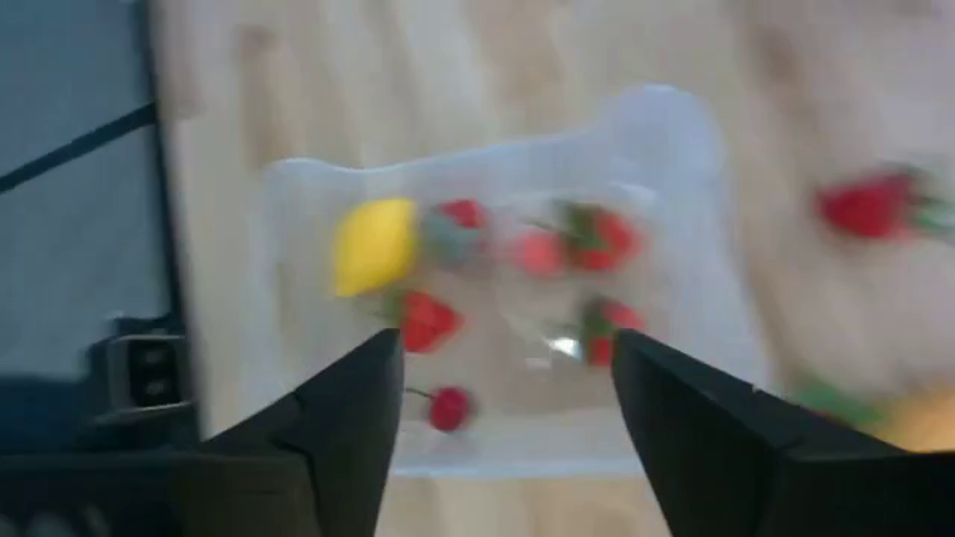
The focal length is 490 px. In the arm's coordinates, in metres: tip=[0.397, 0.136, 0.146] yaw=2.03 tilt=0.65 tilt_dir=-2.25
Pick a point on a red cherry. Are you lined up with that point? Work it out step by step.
Red cherry: pixel (449, 412)
Where the gripper would land if lowered straight down: (586, 365)
Offset right in the image ~ -0.070 m
Offset up in the image ~ -0.024 m
Image right, in the arm's axes = (cos(yaw), sin(yaw)) = (cos(2.03), sin(2.03)) = (-0.443, 0.896)
Image up, in the arm's axes = (-sin(yaw), cos(yaw)) = (-0.896, -0.443)
Move = offset right * image right + offset up * image up = -0.070 * (-0.443, 0.896) + (-0.024) * (-0.896, -0.443) = (0.053, -0.052) m
Target = tip + move = (0.397, 0.136) + (0.053, -0.052) = (0.450, 0.084) m
Distance to move = sqrt(0.053**2 + (-0.052)**2) = 0.074 m
Lined up (within 0.02 m)? 0.074 >= 0.02, so no
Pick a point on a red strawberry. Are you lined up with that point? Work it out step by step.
Red strawberry: pixel (863, 208)
Where the gripper would land if lowered straight down: (586, 365)
Offset right in the image ~ 0.123 m
Offset up in the image ~ 0.066 m
Image right, in the arm's axes = (cos(yaw), sin(yaw)) = (cos(2.03), sin(2.03)) = (-0.443, 0.896)
Image up, in the arm's axes = (-sin(yaw), cos(yaw)) = (-0.896, -0.443)
Move = offset right * image right + offset up * image up = 0.123 * (-0.443, 0.896) + 0.066 * (-0.896, -0.443) = (-0.114, 0.081) m
Target = tip + move = (0.397, 0.136) + (-0.114, 0.081) = (0.283, 0.217) m
Distance to move = sqrt((-0.114)**2 + 0.081**2) = 0.140 m
Lined up (within 0.02 m)? 0.140 >= 0.02, so no
